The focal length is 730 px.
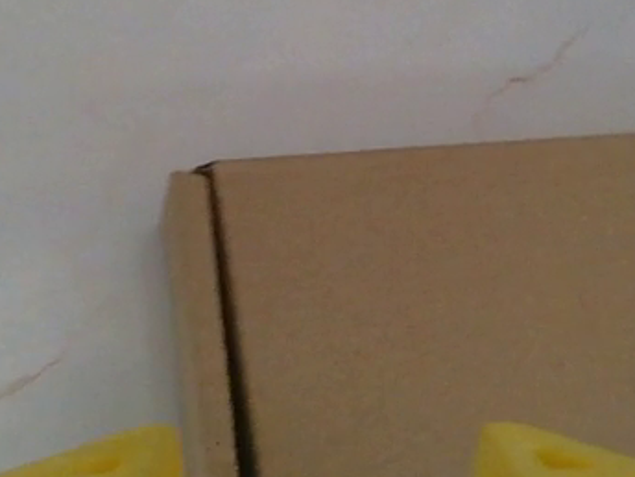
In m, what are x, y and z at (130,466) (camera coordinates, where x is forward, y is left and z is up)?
(0.080, 0.020, -0.024)

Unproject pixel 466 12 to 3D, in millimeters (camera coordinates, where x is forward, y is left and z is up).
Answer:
(275, -57, 87)

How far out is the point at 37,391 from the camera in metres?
0.202

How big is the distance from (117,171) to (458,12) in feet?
0.469

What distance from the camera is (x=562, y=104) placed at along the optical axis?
279 mm

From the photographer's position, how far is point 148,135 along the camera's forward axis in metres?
0.226

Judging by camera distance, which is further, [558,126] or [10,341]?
[558,126]

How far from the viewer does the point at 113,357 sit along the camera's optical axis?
0.688 ft

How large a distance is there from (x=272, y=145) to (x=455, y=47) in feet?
0.276

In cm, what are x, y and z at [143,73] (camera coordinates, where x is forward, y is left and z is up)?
(23.0, 5.6, 5.3)

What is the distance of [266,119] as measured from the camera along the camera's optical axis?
0.240 meters

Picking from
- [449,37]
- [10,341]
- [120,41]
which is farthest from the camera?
[449,37]

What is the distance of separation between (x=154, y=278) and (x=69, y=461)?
13.8 centimetres

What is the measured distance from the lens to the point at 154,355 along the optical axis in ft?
0.700

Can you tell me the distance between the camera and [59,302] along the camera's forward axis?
208mm

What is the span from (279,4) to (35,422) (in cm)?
15.4

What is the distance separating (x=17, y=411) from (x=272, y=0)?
154 mm

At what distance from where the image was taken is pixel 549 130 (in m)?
0.275

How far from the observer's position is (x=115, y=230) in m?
0.217

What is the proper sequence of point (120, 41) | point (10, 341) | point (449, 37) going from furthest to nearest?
1. point (449, 37)
2. point (120, 41)
3. point (10, 341)

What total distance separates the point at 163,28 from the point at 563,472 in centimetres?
19.8

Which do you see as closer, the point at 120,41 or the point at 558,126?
the point at 120,41
